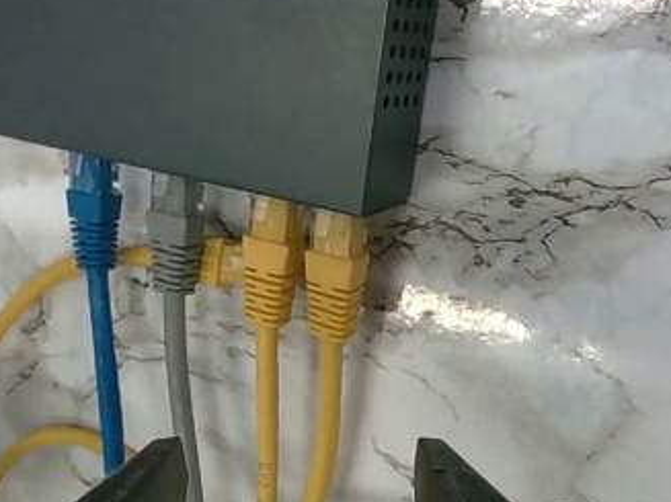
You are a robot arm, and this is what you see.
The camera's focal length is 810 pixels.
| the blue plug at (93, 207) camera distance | 0.219 metres |
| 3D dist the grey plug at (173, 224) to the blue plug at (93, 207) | 0.028 metres |
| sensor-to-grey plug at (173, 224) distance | 0.207 metres |
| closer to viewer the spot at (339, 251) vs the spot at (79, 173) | the spot at (339, 251) |
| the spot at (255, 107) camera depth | 0.179 metres |
